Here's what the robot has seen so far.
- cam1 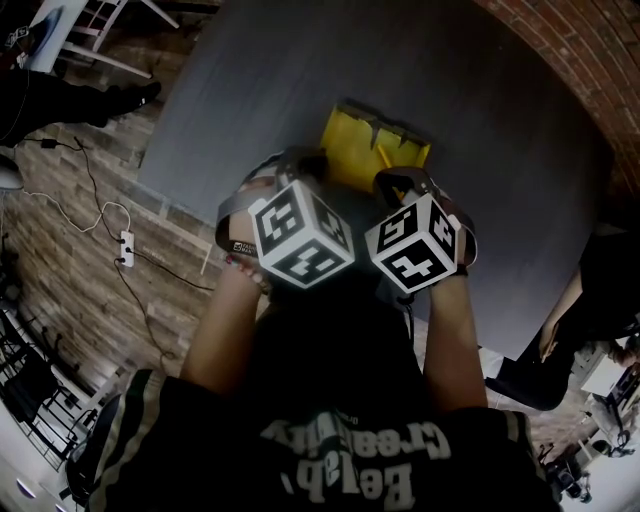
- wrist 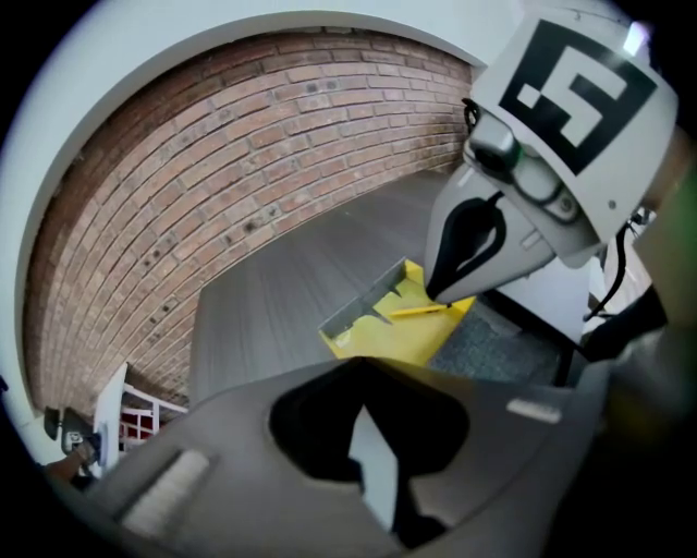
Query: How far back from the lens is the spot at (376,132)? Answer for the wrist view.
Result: 0.524 meters.
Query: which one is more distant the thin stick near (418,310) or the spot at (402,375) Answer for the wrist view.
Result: The thin stick near (418,310), by depth.
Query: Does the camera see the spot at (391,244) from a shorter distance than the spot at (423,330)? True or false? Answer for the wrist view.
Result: false
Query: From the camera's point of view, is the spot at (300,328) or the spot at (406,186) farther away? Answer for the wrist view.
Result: The spot at (406,186) is further.
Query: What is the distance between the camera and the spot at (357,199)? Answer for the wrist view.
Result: About 0.613 meters.
